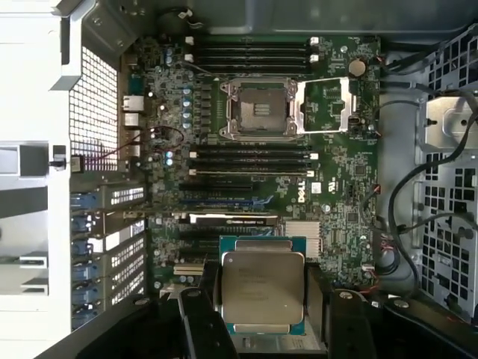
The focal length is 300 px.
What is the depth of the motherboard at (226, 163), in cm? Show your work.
True size ≈ 29.2 cm
Edge pixels: (140, 163), (376, 163)
Apparent size = 376 − 140 = 236 px
Distance = focal length × true size / apparent size = 300 × 29.2 / 236 = 37.1 cm
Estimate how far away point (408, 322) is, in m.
0.099
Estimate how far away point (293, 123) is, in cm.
35.6
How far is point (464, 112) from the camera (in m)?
0.276
